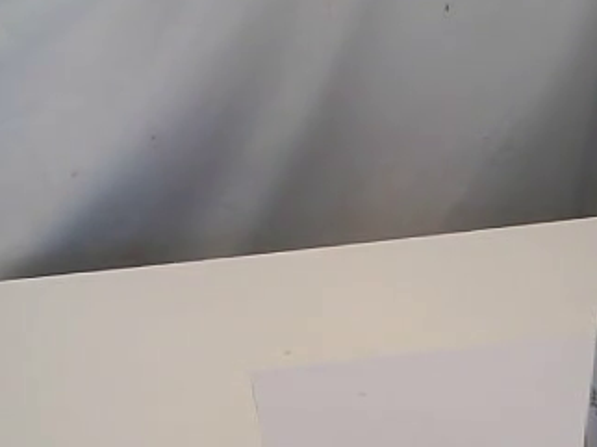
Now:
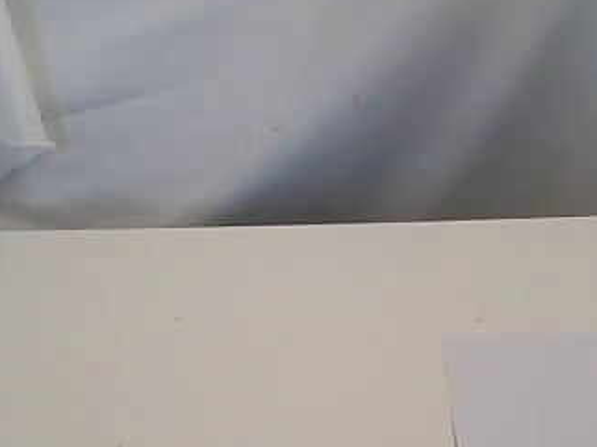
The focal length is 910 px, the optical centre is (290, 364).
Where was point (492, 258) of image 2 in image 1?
[296, 290]
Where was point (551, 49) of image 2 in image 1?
[336, 82]
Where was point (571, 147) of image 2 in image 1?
[367, 174]
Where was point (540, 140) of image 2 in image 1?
[337, 168]
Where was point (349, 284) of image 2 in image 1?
[156, 329]
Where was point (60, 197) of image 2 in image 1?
out of view
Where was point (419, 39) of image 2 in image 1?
[209, 78]
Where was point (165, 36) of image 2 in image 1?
out of view
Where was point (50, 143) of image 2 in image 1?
out of view
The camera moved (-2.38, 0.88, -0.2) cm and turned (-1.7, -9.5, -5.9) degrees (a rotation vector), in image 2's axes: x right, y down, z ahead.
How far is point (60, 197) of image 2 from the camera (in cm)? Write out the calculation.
In image 1: out of view, so can't triangulate
Depth by eye ≈ 91.5 cm
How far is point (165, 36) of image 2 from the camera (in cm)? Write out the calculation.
In image 1: out of view, so can't triangulate
Depth by eye ≈ 82.7 cm
